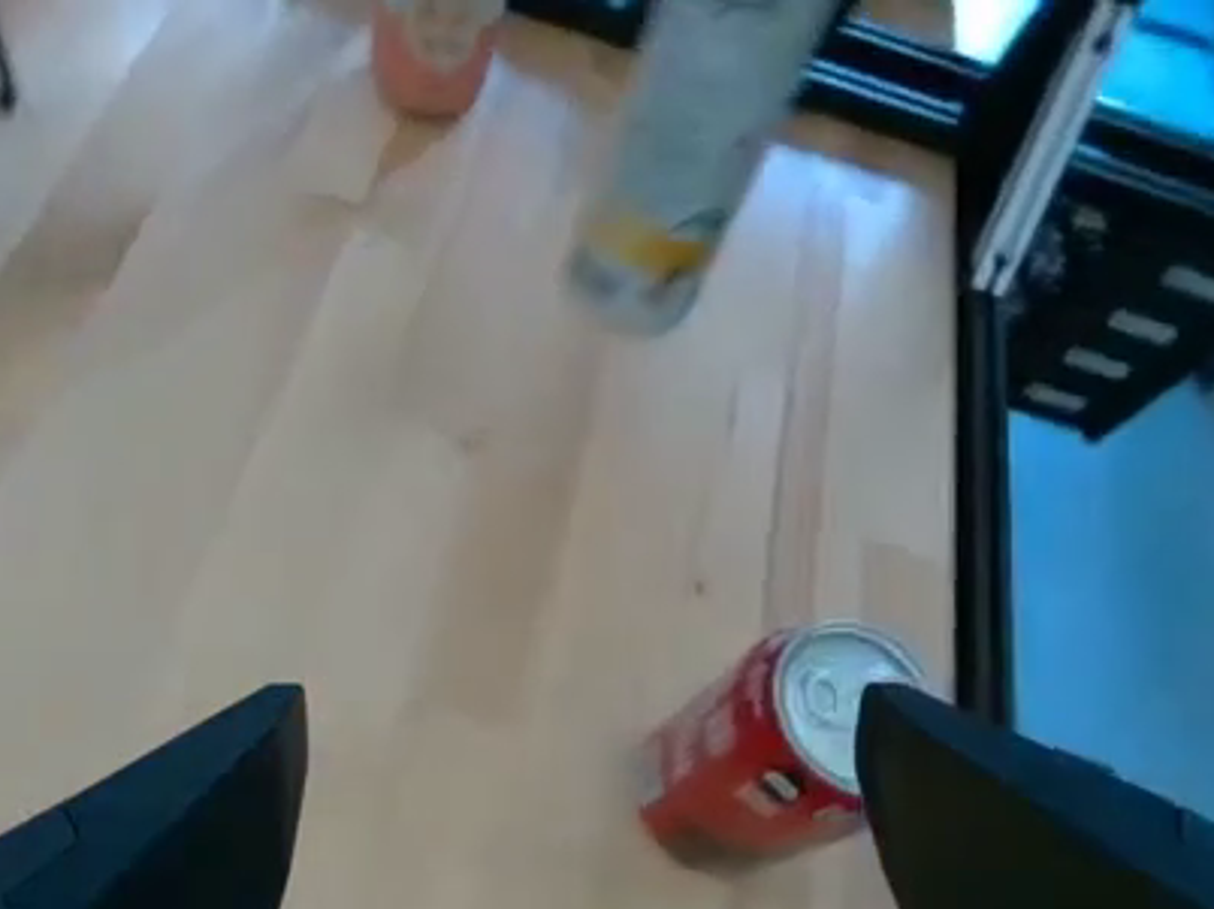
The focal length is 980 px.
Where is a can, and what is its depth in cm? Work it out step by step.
Position in the image: (753, 795)
Endpoints: (725, 678), (851, 828)
Apparent size = √((851 − 725)² + (828 − 678)²) = 196 px
Actual size ≈ 5.7 cm
Distance = focal length × actual size ÷ apparent size = 980 × 5.7 ÷ 196 = 28.5 cm
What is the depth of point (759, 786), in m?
0.296
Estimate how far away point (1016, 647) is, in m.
0.456
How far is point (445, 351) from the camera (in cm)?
46.9
